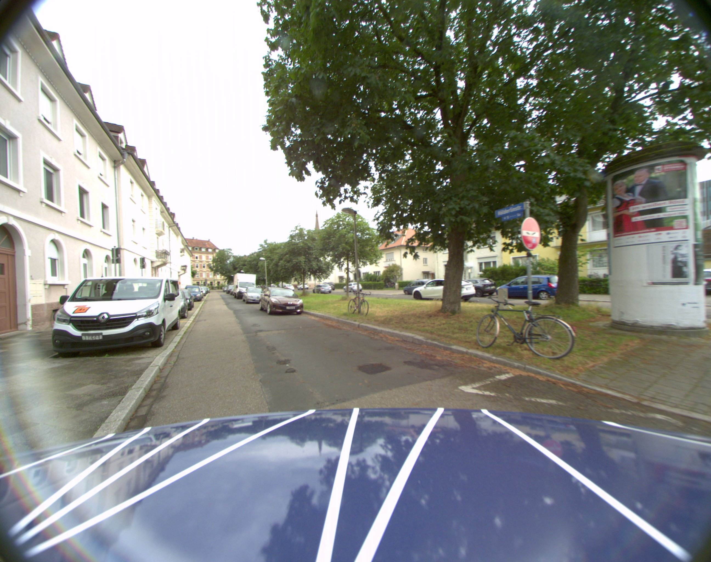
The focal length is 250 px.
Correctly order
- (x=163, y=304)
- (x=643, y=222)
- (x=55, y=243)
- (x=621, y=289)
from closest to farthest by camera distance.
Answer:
(x=643, y=222)
(x=621, y=289)
(x=163, y=304)
(x=55, y=243)

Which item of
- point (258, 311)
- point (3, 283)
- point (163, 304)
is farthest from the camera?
point (258, 311)

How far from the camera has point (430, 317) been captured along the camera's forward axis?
8.71 meters

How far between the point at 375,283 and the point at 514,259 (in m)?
20.1

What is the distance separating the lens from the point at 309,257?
93.1 ft

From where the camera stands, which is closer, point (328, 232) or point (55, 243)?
point (55, 243)

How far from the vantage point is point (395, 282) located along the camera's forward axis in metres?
42.3

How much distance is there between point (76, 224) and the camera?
37.8 ft

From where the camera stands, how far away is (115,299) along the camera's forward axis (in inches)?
286

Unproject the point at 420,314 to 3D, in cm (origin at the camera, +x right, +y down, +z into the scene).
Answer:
(250, 121, 985)

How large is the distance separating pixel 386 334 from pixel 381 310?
5104 mm

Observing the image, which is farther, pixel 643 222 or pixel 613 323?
pixel 613 323

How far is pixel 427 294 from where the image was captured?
17918 millimetres

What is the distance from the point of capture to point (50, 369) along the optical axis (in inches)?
203

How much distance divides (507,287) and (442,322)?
43.3 ft

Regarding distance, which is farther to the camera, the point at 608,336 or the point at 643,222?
the point at 608,336

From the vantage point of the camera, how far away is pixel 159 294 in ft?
22.9

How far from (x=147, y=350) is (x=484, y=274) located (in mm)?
26158

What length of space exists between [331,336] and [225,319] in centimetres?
738

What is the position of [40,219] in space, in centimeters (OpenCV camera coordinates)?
(-1158, -235, 914)

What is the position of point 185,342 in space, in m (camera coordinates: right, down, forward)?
(-5.35, 1.84, 7.79)

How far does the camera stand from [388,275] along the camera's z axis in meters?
39.8

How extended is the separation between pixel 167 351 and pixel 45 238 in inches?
310
